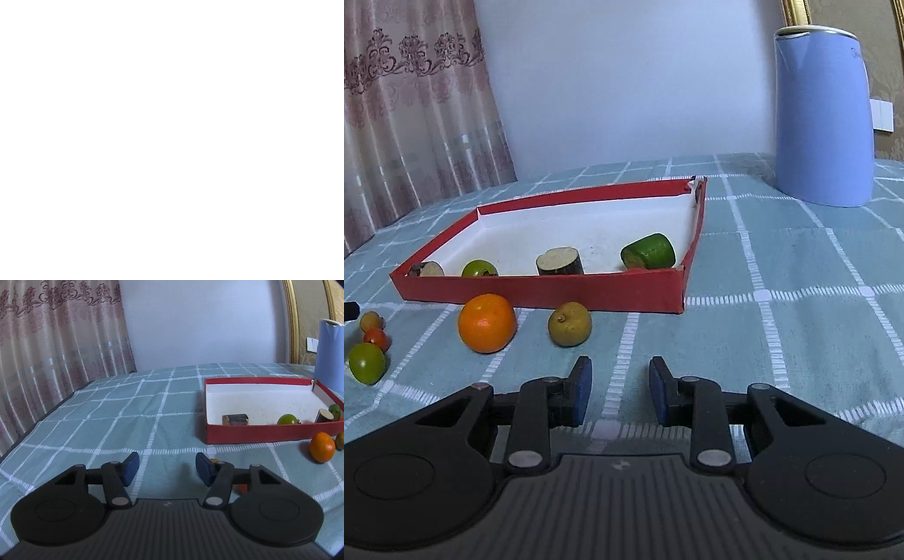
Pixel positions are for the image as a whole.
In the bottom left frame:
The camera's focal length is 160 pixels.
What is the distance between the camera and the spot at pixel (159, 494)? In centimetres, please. Its depth is about 16.1 cm.
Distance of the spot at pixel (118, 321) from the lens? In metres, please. 1.116 m, roughly.
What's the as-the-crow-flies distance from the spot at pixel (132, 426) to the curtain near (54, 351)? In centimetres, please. My estimate is 81.1 cm.
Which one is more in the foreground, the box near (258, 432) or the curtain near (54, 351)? Pretty sure it's the box.
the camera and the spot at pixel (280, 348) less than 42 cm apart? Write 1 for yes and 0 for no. 0
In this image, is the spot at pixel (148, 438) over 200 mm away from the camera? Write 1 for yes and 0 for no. 1
